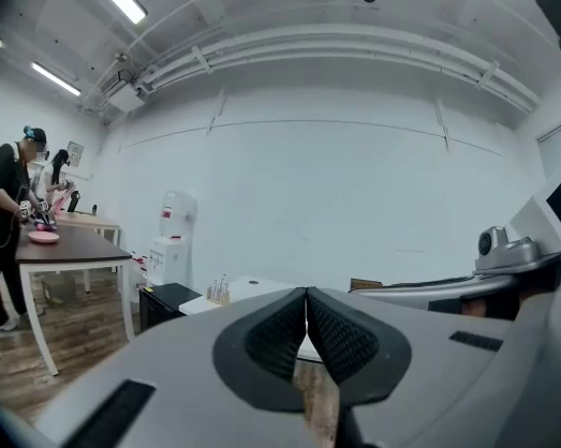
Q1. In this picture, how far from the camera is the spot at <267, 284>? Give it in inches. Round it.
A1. 41 in

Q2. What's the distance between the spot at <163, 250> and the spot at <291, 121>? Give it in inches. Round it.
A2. 66 in

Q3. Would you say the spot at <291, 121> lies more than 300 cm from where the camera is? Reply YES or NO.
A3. NO

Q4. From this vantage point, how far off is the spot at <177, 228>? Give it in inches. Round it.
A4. 59 in

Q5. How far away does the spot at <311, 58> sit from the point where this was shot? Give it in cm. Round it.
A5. 137 cm

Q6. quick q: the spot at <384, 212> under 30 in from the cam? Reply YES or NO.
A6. NO

